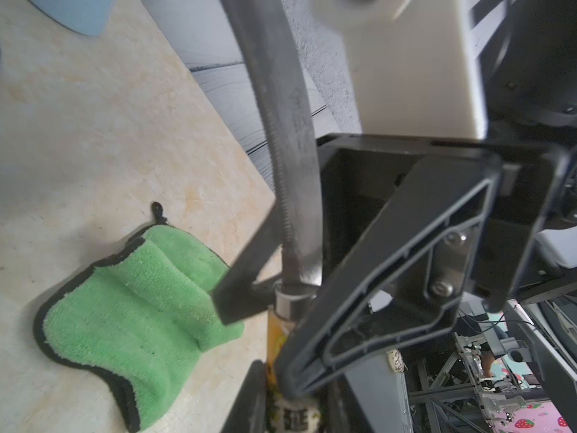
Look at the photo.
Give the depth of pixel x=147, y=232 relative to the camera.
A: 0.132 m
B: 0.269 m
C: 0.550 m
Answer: B
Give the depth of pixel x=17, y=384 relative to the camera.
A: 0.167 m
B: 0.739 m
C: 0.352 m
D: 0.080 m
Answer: A
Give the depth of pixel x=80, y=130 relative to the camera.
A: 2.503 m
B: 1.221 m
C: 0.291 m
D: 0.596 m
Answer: C
